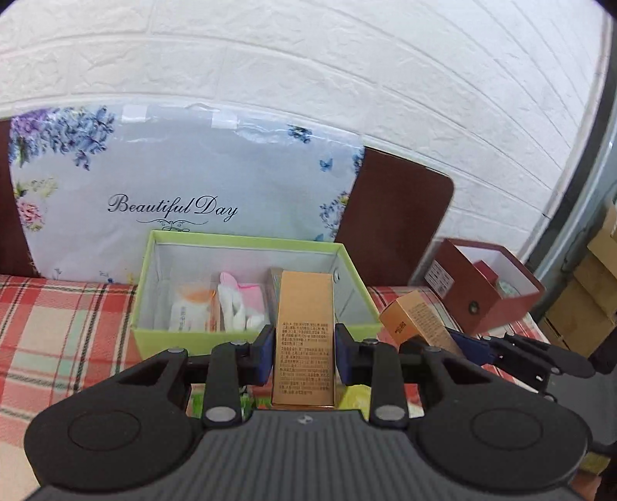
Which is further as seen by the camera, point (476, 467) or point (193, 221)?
point (193, 221)

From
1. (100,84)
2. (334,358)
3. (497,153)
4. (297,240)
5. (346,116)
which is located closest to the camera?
(334,358)

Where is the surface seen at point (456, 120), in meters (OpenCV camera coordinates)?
(0.252, -0.232, 0.385)

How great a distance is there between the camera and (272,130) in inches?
12.24

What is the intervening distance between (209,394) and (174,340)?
8.24 inches

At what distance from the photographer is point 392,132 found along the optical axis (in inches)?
14.78

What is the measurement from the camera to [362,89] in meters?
0.323

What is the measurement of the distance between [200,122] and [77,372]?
0.324 m

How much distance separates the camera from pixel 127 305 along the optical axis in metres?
0.338

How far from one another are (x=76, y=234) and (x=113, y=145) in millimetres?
141

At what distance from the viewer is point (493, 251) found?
2.099 feet

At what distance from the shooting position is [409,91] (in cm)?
33.8

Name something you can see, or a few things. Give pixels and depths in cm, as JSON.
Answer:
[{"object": "brown board", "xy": [393, 216], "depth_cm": 44.5}, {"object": "green box", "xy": [247, 247], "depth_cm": 39.0}, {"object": "red box", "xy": [490, 285], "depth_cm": 43.1}, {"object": "tall gold carton", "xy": [304, 332], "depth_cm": 13.8}]

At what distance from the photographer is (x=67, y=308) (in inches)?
11.53

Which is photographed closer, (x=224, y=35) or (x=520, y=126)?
(x=224, y=35)

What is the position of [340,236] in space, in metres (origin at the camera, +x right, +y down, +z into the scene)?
(0.056, -0.038, 0.440)

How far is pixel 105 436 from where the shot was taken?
43mm

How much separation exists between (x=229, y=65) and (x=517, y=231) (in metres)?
0.796
